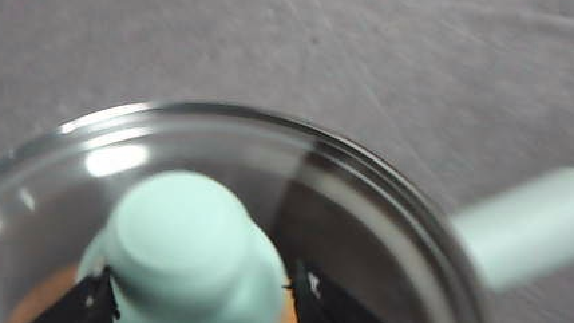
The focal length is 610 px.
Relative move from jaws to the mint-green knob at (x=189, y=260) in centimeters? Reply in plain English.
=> To touch the mint-green knob at (x=189, y=260), the robot must shift its gripper 0.4 cm to the left, 0.5 cm up and 0.1 cm forward.
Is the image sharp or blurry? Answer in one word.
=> Blurry
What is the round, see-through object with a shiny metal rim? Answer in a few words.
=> A glass pan lid
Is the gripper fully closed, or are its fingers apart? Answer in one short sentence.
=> The gripper's fingers are apart, with one on either side of the knob.
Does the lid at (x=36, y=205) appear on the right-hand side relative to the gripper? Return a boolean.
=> false
